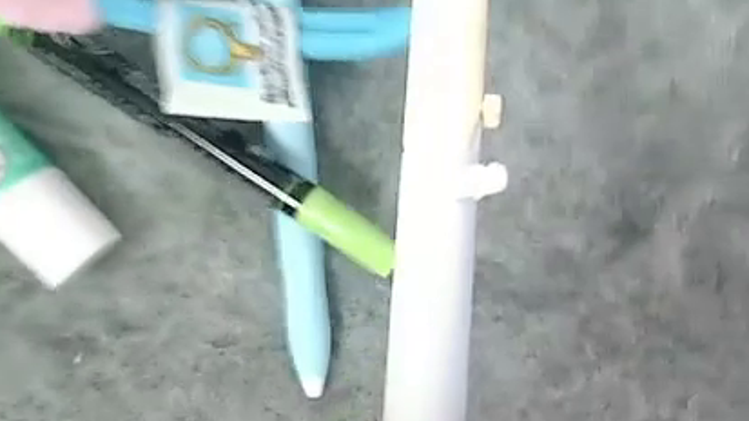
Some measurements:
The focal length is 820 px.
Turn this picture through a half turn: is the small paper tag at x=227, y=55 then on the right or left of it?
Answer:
Right.
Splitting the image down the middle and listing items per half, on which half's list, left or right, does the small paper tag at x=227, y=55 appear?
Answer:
Left.
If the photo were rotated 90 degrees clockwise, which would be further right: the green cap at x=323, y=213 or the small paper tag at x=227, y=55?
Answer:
The small paper tag.
